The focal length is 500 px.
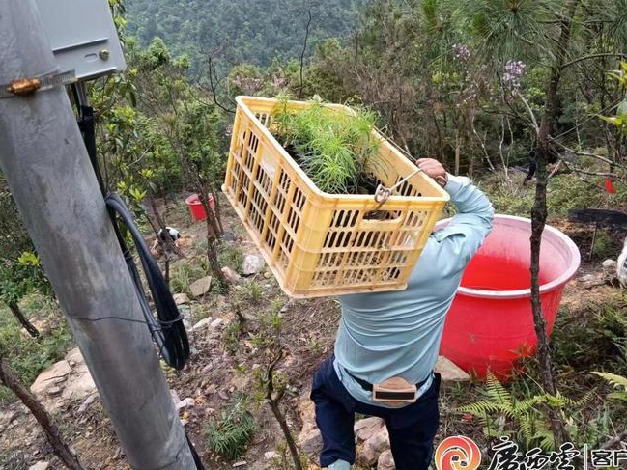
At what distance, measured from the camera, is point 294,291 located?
1.37 meters

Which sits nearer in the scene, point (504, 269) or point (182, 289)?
point (504, 269)

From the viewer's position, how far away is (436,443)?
2556 mm

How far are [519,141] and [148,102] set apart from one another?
22.8ft

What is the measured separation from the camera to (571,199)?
17.7 ft

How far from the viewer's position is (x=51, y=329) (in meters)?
5.63

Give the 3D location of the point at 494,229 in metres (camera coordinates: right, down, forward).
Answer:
(1.11, -0.04, 3.07)

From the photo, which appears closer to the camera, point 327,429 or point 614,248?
point 327,429

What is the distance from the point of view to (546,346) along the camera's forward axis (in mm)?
2078

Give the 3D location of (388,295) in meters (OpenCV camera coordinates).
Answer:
(0.25, 0.20, 1.64)

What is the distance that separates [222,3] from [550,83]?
30769 mm

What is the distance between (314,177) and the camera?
4.77 ft

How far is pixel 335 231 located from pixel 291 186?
0.59 feet

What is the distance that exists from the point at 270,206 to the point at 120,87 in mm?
1980

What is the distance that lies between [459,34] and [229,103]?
8272 millimetres

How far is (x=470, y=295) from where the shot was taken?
8.23 ft

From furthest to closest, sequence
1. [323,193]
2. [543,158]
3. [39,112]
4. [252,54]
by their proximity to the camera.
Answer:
[252,54], [543,158], [323,193], [39,112]

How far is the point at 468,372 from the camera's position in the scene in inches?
114

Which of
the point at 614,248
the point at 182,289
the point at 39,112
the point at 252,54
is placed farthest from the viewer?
the point at 252,54

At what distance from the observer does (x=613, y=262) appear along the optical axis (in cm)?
378

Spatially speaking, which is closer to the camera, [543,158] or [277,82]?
[543,158]

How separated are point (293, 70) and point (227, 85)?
3575mm

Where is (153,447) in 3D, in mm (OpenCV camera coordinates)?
(-390, 517, 1231)
